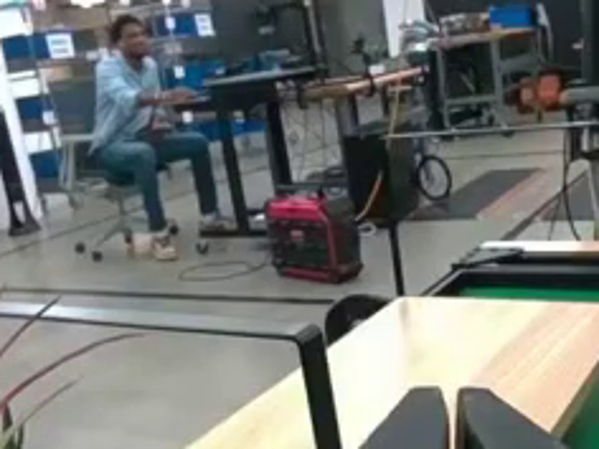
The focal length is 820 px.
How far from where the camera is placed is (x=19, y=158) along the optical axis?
5898 millimetres

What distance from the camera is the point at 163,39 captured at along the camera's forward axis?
18.559ft

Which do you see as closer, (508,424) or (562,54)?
(508,424)

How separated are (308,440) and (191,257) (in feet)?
14.469

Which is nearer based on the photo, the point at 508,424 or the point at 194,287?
the point at 508,424

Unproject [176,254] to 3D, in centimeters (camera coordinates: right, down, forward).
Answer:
(-71.3, 18.6, 492.4)

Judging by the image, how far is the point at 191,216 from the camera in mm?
5593

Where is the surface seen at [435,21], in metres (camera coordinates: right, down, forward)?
(0.874, -1.290, 5.282)

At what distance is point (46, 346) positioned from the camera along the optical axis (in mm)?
3759

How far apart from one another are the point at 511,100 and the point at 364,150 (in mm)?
1230

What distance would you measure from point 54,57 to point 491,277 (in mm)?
5614

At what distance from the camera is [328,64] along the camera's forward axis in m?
5.231

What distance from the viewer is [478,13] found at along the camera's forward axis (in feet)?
17.275

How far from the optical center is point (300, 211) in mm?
4034

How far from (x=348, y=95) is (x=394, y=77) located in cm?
31.5

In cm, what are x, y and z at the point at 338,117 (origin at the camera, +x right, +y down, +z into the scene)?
(25.1, -64.8, 510.5)

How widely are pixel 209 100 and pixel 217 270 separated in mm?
986

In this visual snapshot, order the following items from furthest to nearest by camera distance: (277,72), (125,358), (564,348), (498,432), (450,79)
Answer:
(450,79), (277,72), (125,358), (564,348), (498,432)

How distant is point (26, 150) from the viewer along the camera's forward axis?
19.484 feet

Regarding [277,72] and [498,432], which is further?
[277,72]

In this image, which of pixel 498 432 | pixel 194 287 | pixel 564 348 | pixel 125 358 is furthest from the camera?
pixel 194 287

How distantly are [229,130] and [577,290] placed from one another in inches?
165.70

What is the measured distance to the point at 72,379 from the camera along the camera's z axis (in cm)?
324.7
